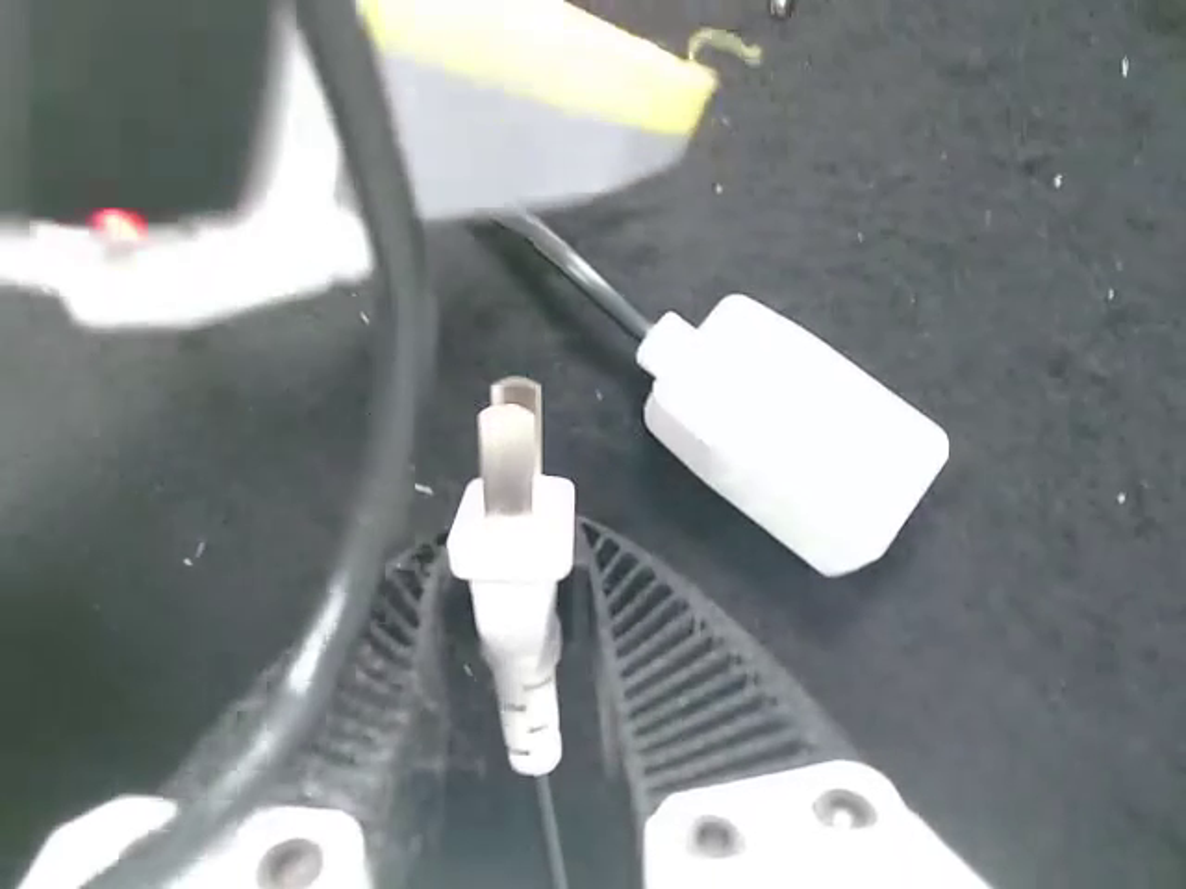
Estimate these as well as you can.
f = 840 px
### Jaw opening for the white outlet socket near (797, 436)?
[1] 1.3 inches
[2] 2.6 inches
[1] 1.3 inches

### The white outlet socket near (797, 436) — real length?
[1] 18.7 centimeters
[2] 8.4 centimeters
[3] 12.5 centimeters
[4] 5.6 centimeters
[4] 5.6 centimeters

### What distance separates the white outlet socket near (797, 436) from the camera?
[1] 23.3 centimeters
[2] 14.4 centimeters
[2] 14.4 centimeters

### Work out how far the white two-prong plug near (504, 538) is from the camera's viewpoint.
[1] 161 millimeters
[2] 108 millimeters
[2] 108 millimeters

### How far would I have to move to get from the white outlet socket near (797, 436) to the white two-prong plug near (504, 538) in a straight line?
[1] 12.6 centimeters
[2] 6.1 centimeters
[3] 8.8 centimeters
[2] 6.1 centimeters

